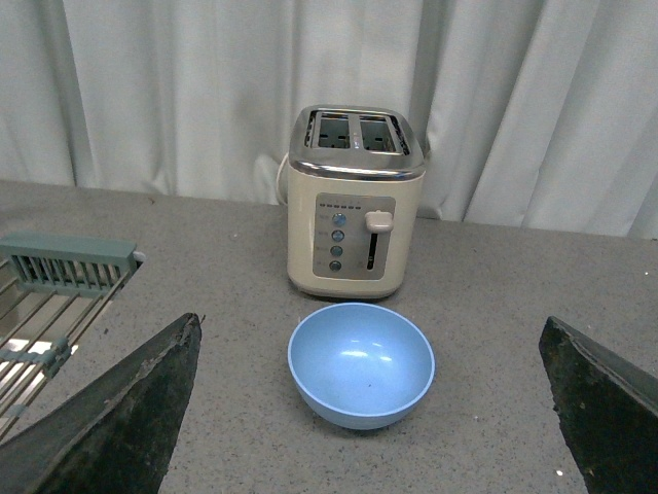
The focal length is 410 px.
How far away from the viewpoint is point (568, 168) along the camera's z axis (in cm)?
65.0

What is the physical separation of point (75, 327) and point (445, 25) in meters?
0.63

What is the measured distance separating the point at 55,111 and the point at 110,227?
0.774ft

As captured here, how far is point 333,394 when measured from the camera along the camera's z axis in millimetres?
402

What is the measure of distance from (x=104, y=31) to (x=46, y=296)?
39.8cm

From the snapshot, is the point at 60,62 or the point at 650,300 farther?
the point at 60,62

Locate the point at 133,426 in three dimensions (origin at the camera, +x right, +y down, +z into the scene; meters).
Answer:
(-0.034, 0.030, 0.071)

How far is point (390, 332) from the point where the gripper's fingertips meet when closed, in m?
0.34

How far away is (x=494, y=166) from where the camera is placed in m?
0.65

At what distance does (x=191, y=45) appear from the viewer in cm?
60.8

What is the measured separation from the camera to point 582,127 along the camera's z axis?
0.61 metres

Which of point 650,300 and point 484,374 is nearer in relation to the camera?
point 484,374

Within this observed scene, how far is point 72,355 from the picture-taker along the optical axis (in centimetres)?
43.2

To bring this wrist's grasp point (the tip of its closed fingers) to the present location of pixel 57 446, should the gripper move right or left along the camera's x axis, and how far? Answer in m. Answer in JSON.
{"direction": "left", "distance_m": 0.050}

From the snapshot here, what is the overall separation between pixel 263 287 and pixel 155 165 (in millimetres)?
359

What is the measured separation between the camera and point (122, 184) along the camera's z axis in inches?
29.45

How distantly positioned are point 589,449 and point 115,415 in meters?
0.09

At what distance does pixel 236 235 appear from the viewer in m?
0.65

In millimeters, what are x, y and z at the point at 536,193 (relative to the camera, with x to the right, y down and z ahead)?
(351, -100, 689)

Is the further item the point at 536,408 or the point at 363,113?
the point at 363,113

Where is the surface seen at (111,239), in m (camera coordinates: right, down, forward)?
(-0.332, -0.021, 0.624)

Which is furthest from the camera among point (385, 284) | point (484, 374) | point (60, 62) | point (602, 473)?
point (60, 62)

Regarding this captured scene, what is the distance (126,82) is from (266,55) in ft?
0.74

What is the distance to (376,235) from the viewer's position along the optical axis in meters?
0.45

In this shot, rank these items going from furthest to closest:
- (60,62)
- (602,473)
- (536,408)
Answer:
(60,62)
(536,408)
(602,473)

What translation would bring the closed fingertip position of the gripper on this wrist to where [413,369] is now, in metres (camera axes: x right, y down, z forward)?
(0.073, 0.096, 0.299)

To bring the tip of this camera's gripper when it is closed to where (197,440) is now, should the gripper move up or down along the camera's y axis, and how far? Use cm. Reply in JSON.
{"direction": "down", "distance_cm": 14.6}
